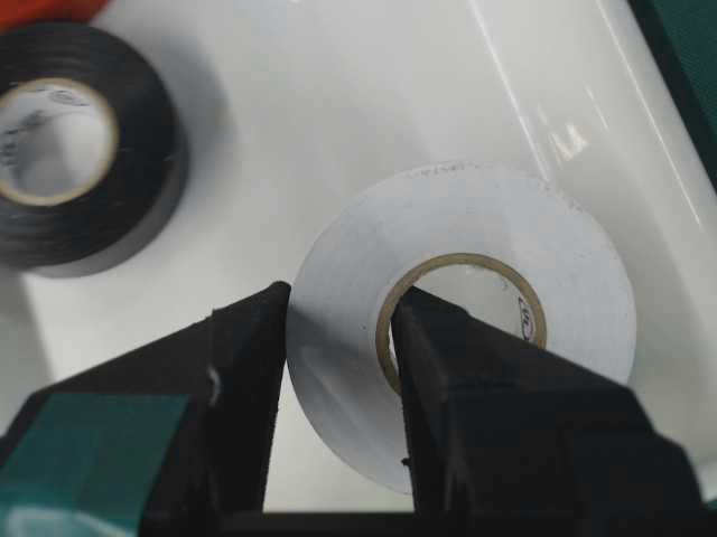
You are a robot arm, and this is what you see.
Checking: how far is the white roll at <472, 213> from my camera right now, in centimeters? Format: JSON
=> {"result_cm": 15.3}
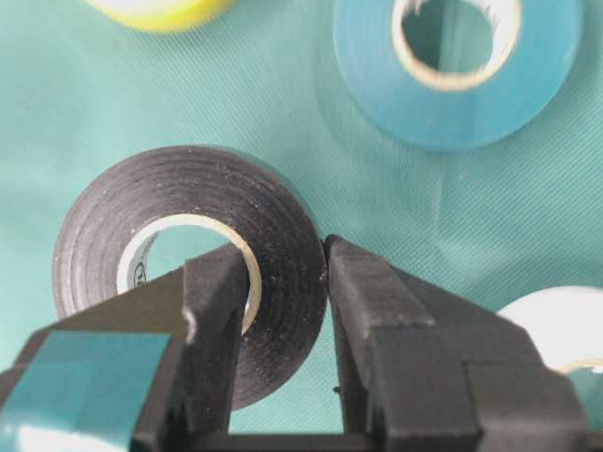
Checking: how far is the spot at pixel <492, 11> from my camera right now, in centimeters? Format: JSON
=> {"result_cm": 19.5}
